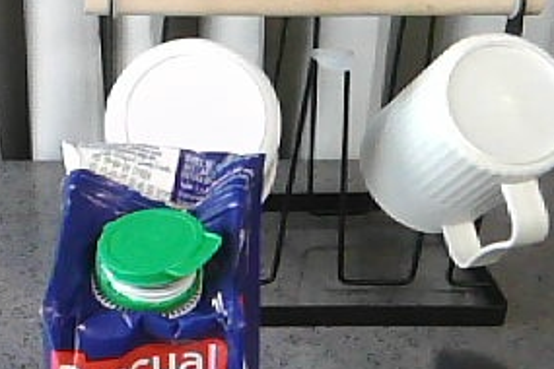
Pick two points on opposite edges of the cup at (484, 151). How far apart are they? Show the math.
True size ≈ 9.1 cm
Endpoints: (417, 79), (548, 220)
Apparent size = √((548 - 417)² + (220 - 79)²) = 192 px
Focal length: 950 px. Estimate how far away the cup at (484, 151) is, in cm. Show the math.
Depth = focal length · true size / apparent size = 950 · 9.1 / 192 = 45.0 cm
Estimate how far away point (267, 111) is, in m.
0.446
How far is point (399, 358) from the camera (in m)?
0.518
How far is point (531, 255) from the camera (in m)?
0.619
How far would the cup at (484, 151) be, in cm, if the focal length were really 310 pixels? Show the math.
Depth = focal length · true size / apparent size = 310 · 9.1 / 192 = 14.7 cm
